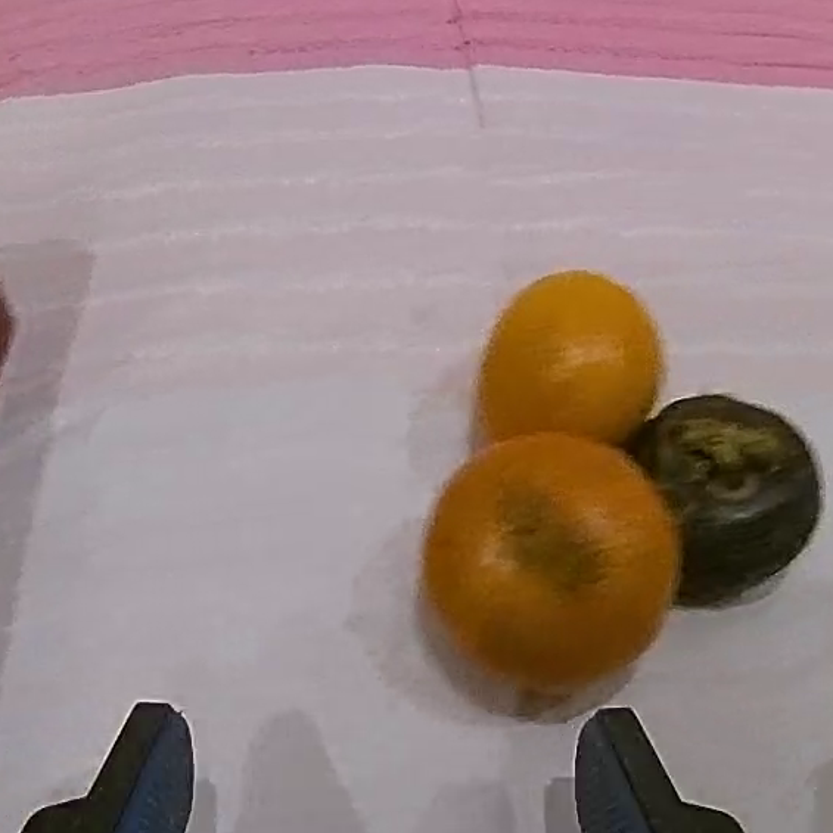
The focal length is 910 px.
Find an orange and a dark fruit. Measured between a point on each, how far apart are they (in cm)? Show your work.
Orange: pixel (550, 544), depth ≈ 13.5 cm
Dark fruit: pixel (739, 478), depth ≈ 14.9 cm
Difference across the image ≈ 3.8 cm
Depth difference = 14.9 - 13.5 = 1.4 cm
Straight-line distance = √(difference across the image² + depth difference²) = √(3.8² + 1.4²) = 4.0 cm
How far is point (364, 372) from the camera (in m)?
0.196
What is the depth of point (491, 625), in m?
0.138
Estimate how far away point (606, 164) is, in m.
0.234
